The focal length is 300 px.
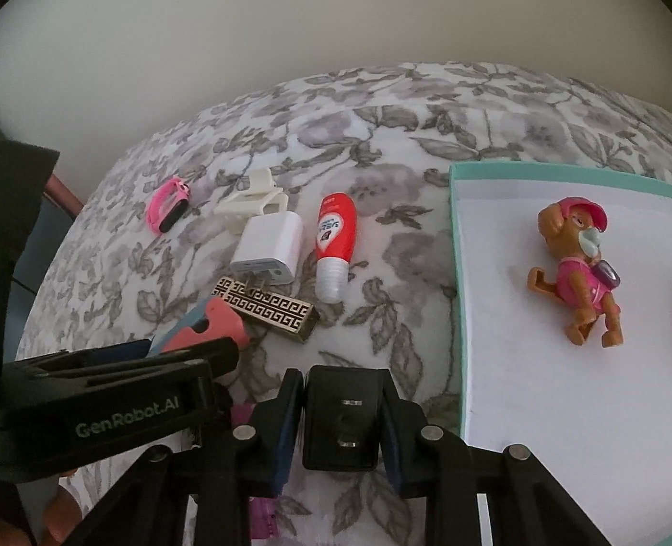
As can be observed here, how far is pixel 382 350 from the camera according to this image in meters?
0.152

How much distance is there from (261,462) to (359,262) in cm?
13.9

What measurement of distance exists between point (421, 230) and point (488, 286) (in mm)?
58

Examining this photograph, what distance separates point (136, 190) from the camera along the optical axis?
41.0 centimetres

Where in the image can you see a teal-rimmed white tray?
(462, 267)

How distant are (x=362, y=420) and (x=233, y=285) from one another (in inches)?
5.29

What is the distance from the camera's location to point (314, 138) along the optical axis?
0.270m

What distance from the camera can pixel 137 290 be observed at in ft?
0.833

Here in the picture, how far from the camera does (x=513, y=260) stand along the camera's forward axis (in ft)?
0.488

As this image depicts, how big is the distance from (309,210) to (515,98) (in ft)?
0.845

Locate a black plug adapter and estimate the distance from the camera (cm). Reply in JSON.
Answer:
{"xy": [342, 422], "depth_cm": 8.8}

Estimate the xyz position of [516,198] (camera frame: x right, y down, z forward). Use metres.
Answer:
(0.121, -0.053, 0.168)

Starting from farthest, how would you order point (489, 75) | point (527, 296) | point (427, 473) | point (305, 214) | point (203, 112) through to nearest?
1. point (203, 112)
2. point (489, 75)
3. point (305, 214)
4. point (527, 296)
5. point (427, 473)

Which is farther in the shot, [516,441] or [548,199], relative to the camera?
[548,199]

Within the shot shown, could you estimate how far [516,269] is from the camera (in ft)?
0.476

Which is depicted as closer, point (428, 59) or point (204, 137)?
point (428, 59)

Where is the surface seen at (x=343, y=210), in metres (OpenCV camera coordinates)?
(0.005, -0.040, 0.188)

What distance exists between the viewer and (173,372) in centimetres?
7.9

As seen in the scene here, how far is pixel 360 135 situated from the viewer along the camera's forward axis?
25.6cm
